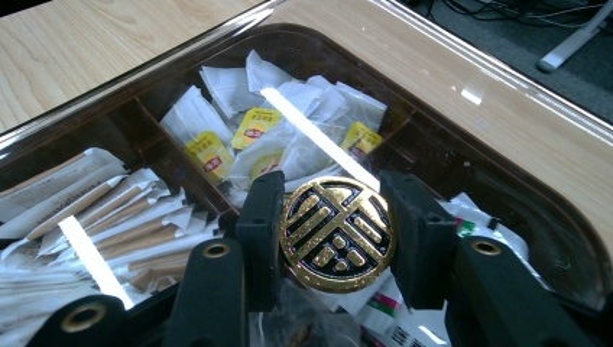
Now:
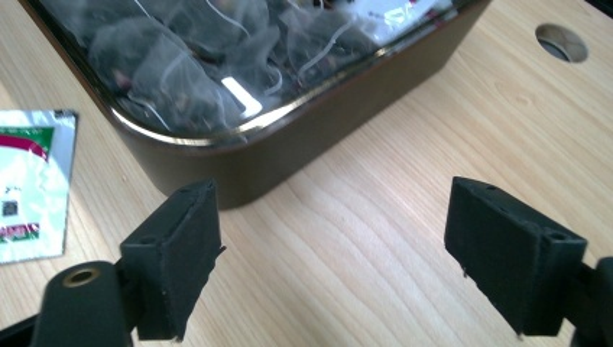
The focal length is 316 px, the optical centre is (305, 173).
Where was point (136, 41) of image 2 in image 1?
out of view
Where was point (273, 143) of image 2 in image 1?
out of view
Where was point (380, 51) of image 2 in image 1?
out of view
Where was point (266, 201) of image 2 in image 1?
out of view
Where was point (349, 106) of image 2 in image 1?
out of view
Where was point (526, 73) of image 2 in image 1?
out of view
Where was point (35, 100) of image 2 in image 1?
out of view
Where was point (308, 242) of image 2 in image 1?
out of view
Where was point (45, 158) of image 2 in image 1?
out of view
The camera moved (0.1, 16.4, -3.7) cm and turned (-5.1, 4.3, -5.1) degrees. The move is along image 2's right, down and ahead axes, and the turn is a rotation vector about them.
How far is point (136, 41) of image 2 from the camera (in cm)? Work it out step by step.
In image 1: out of view, so can't triangulate
Depth by eye ≈ 14.1 cm
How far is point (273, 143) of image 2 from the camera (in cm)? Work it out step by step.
In image 1: out of view, so can't triangulate
Depth by eye ≈ 13.2 cm
